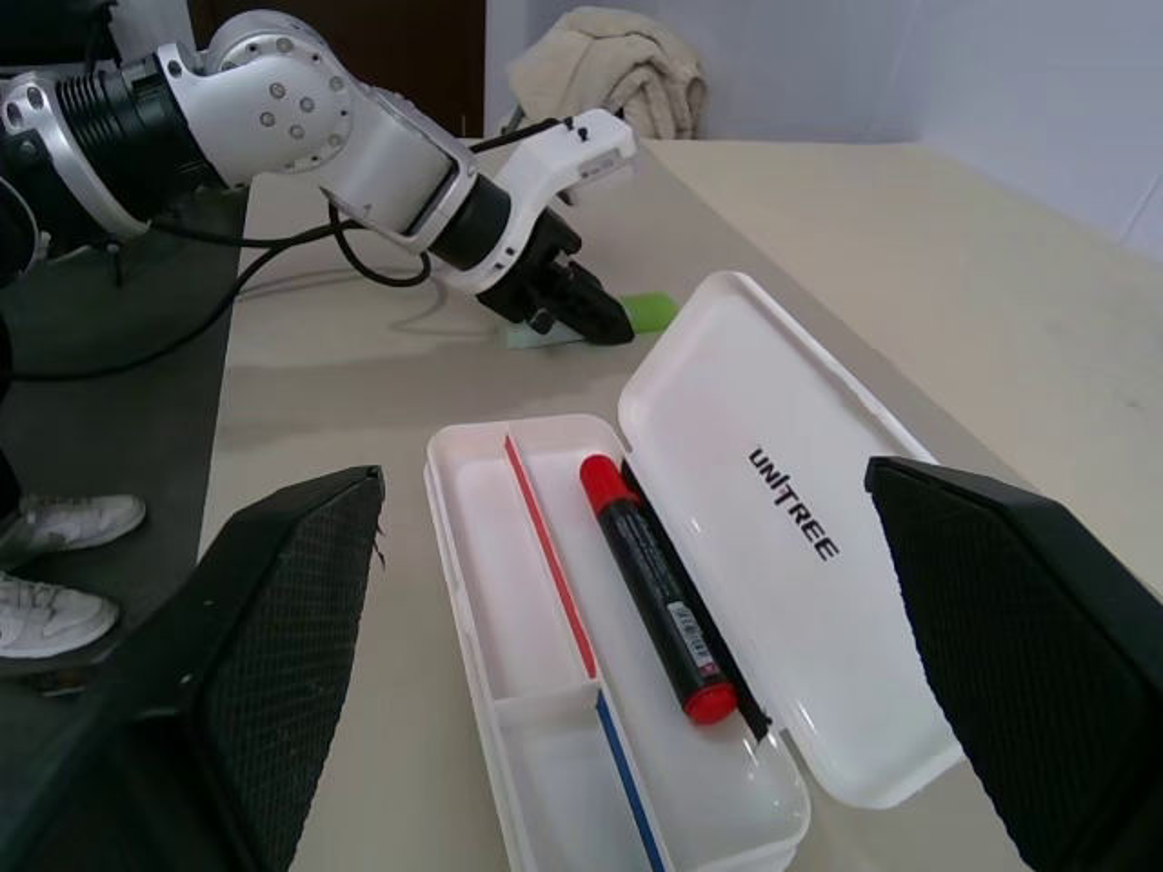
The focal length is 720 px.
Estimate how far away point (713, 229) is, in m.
0.571
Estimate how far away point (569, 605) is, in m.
0.260
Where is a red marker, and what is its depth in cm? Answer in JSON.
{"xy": [704, 691], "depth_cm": 22.8}
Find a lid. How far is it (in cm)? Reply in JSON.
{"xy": [753, 435], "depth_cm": 26.5}
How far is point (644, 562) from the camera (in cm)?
26.8
